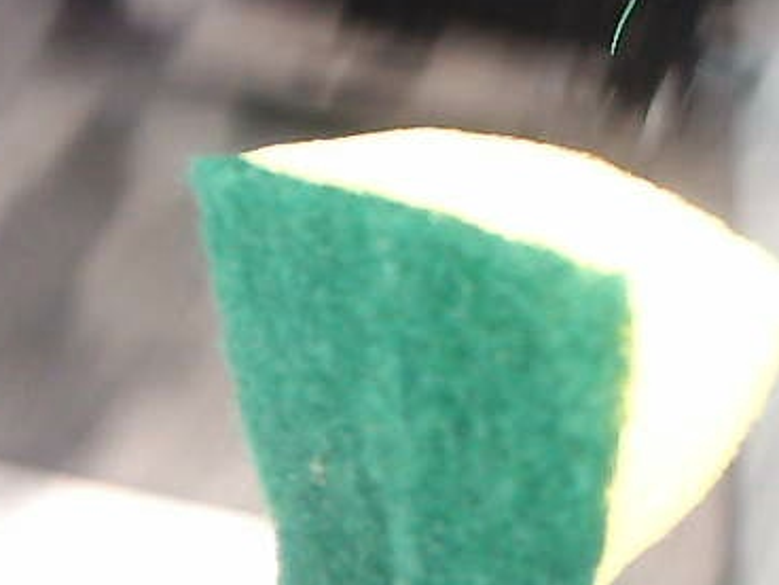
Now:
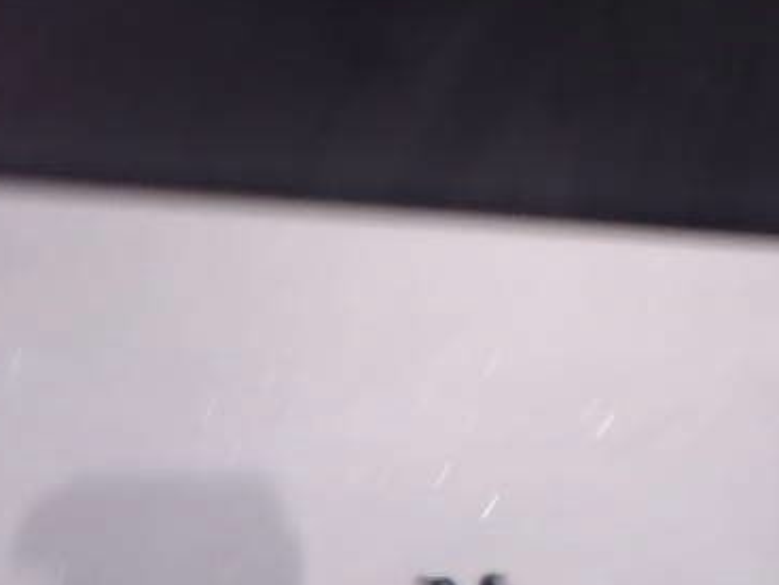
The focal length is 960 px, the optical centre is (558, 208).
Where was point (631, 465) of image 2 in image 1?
out of view
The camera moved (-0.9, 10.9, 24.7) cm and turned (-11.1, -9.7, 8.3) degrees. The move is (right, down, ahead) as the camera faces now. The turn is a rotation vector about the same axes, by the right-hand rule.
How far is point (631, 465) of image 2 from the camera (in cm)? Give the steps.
Same point in image 1: out of view, so can't triangulate
Depth by eye ≈ 34.6 cm
